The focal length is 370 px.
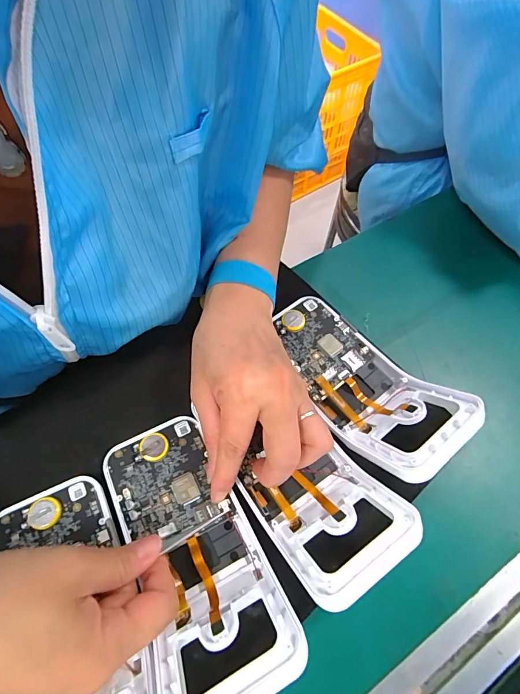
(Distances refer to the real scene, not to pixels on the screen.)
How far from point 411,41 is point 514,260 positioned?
259 millimetres

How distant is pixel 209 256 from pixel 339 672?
0.30 m

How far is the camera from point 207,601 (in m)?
0.22

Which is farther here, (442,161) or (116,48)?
(442,161)

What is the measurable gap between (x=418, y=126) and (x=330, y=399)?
0.38 metres

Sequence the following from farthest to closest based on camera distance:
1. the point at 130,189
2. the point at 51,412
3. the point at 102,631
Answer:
the point at 51,412, the point at 130,189, the point at 102,631

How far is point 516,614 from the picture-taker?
0.785ft

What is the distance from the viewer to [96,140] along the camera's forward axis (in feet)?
0.64

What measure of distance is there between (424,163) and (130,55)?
1.548 ft

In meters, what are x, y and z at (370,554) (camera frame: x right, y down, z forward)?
(0.062, 0.116, 0.198)

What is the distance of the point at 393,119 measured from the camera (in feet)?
1.67

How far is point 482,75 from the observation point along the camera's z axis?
1.078ft

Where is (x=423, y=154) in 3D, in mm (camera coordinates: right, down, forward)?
(239, -277, 561)

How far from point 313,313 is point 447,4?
295mm

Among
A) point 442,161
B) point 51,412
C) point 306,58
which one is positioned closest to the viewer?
point 306,58

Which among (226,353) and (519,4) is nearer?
(226,353)

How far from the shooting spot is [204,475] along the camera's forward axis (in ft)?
0.84

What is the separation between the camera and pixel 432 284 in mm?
371

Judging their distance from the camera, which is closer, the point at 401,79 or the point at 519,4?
the point at 519,4

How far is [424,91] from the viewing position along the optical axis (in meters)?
0.42

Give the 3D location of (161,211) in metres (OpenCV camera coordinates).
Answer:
(-0.058, -0.078, 0.226)

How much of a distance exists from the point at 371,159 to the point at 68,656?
0.69 m

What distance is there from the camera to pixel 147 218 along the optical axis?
8.88 inches
